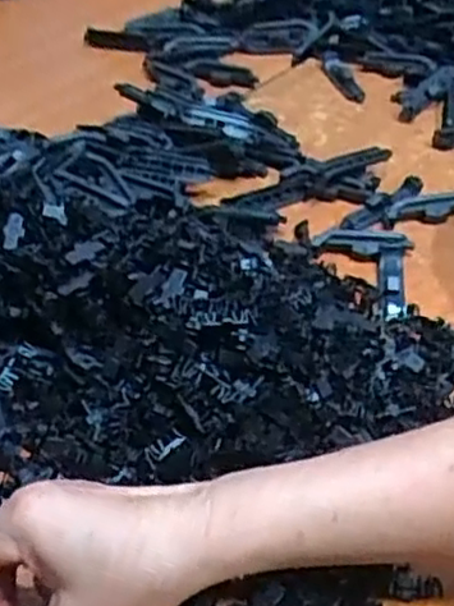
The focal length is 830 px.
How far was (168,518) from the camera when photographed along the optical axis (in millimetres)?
335

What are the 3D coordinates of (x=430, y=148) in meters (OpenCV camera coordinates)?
(0.175, -0.130, 0.715)

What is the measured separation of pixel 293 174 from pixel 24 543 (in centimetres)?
41.6

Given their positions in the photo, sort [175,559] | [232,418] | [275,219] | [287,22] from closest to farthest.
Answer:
[175,559]
[232,418]
[275,219]
[287,22]

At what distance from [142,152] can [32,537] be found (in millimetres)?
402

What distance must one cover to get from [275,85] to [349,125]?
0.099 meters

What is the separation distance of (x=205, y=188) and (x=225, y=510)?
1.281 feet

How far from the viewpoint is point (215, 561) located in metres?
0.330

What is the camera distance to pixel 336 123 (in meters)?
0.758

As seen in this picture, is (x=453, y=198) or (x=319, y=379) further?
(x=453, y=198)

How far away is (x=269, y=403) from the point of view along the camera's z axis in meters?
0.451

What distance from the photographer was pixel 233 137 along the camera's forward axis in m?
0.699

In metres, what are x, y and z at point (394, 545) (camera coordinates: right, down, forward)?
(0.069, 0.100, 0.329)

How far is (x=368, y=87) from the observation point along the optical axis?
2.626 feet

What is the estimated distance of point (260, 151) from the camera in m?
0.707

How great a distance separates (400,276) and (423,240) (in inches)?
2.39

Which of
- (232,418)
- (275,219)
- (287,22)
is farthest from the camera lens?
(287,22)

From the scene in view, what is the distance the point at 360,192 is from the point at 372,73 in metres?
0.203

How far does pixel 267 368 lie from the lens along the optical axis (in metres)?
0.462

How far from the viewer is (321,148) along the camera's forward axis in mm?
739

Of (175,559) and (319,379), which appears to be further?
(319,379)

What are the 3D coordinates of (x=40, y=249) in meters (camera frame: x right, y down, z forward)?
(-0.114, -0.031, 0.518)

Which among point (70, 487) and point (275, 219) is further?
point (275, 219)
